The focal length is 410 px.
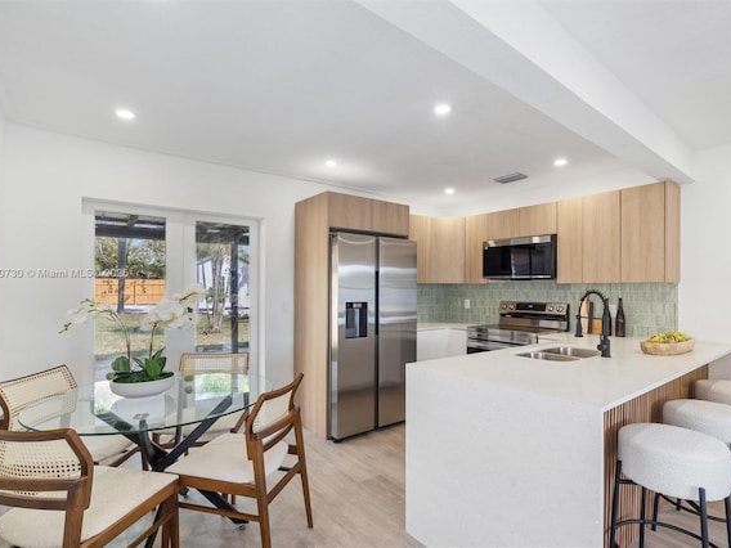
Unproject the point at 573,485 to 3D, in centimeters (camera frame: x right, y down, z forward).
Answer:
(79, 81, 154)

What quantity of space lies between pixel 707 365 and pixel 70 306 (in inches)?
185

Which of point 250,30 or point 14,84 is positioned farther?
point 14,84

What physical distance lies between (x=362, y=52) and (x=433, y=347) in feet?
10.7

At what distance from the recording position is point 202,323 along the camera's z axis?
12.3 feet

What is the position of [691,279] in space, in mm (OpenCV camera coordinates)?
(2600, 46, 3195)

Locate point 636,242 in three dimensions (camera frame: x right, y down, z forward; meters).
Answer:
(2.27, -0.26, 3.37)

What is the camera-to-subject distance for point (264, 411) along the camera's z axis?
3.93 m

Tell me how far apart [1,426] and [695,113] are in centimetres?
423

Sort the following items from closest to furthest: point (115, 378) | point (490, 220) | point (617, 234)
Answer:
point (115, 378), point (617, 234), point (490, 220)

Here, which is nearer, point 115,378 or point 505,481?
point 505,481

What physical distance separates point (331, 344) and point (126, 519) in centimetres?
211

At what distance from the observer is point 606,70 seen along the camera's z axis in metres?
2.01

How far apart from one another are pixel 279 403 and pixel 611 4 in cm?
393

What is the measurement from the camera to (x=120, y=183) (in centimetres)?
321

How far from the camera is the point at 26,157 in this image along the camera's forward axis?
2.84 metres

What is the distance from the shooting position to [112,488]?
5.61ft

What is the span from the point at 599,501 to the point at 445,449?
0.69 m

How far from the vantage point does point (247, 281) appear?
3.96 meters

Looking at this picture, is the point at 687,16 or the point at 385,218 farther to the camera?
the point at 385,218

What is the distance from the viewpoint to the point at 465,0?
124 cm

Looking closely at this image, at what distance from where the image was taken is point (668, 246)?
3211 mm

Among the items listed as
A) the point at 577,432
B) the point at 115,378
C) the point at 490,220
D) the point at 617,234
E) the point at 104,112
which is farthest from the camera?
the point at 490,220
